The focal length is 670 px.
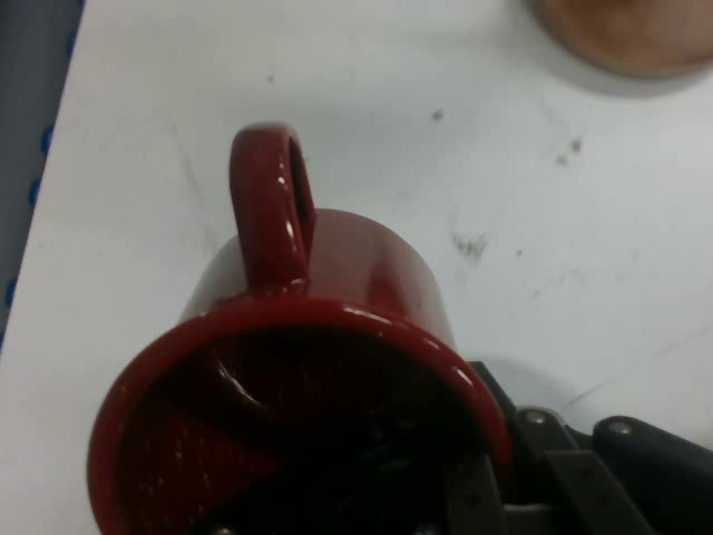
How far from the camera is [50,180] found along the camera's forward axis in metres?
0.417

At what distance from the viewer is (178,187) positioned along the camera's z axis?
411mm

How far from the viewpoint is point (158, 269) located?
1.329 feet

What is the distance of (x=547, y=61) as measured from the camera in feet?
1.337

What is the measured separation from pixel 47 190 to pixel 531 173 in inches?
11.56

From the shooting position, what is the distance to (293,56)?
42.0 centimetres

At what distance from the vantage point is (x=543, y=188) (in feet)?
1.305

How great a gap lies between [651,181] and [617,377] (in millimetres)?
115

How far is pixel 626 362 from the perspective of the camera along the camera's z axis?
0.380 meters

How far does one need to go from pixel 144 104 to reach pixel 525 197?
0.785 feet

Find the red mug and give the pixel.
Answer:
(301, 390)

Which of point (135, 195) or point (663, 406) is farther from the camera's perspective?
point (135, 195)

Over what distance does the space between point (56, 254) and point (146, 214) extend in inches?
2.34

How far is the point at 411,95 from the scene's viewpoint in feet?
1.348

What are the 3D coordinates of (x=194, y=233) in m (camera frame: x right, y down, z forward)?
(-0.098, -0.020, 0.406)

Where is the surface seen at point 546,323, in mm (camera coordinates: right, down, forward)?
(108, 33, 385)
